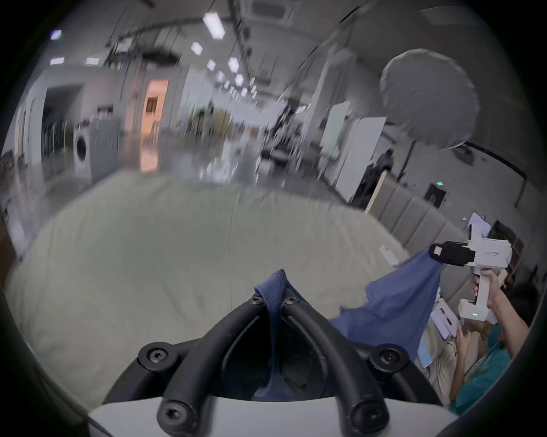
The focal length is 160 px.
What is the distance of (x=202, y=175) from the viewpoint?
2.303 metres

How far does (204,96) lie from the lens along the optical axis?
16.656ft

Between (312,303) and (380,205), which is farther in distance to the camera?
(380,205)

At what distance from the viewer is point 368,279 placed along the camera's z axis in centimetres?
54.9

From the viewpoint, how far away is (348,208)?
1.215 metres

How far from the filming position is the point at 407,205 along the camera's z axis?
86.1 centimetres

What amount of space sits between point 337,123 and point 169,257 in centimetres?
439.7

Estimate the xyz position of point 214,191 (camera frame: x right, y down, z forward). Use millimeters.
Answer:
(-317, -152, 829)

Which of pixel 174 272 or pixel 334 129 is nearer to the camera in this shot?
pixel 174 272

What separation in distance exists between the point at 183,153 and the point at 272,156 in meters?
2.132

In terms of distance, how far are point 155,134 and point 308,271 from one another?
265.08 inches

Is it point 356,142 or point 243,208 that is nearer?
point 243,208

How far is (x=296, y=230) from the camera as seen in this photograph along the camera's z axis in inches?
28.54

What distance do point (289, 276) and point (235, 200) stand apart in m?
0.484

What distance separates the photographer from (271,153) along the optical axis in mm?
3759

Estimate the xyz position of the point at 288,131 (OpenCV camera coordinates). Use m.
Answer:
(0.365, -2.198, 3.678)

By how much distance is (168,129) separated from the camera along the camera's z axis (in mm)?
4969

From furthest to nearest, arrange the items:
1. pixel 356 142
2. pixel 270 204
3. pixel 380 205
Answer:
pixel 356 142 > pixel 380 205 > pixel 270 204

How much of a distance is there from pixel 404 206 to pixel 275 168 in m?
3.321

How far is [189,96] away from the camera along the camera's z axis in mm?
4942

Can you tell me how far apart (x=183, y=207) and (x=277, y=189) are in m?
2.055

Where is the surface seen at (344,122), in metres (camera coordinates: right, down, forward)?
(1.861, -2.573, 3.558)

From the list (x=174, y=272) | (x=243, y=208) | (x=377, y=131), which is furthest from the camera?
(x=377, y=131)
